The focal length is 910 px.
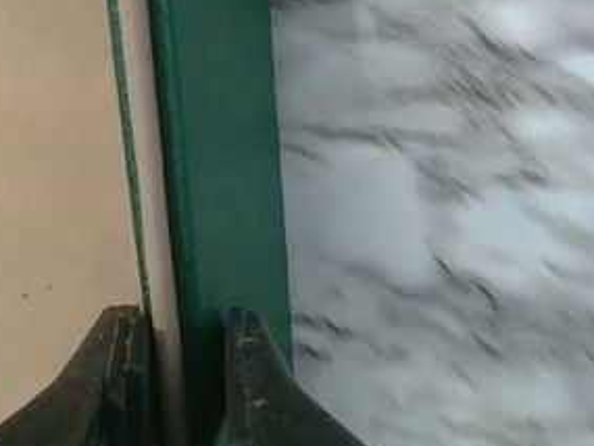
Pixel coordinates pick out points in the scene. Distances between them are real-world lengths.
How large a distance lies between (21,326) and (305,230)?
6.0 cm

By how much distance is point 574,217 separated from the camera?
0.175 meters

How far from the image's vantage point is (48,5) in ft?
0.472

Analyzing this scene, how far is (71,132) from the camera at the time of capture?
0.150 metres

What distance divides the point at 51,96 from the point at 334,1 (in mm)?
59

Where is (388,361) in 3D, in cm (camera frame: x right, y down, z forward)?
(1.9, 2.9, 19.1)

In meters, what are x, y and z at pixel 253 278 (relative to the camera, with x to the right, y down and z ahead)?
(-0.008, 0.010, 0.162)

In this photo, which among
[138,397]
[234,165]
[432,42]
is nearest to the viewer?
[138,397]

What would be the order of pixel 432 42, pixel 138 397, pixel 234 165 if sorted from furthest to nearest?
pixel 432 42
pixel 234 165
pixel 138 397

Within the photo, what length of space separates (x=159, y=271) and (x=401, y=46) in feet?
0.238

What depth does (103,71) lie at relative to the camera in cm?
14.6

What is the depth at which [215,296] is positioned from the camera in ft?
0.457

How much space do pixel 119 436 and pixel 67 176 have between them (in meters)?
0.072

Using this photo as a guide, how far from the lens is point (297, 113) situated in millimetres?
181

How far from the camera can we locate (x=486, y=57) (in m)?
0.171

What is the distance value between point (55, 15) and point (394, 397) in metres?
0.104

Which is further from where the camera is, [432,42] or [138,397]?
[432,42]

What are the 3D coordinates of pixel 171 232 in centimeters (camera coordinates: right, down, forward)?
(-1.8, 0.1, 12.8)

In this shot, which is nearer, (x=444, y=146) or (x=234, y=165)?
(x=234, y=165)

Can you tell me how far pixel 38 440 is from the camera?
0.290ft

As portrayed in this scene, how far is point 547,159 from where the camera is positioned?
17.4 centimetres
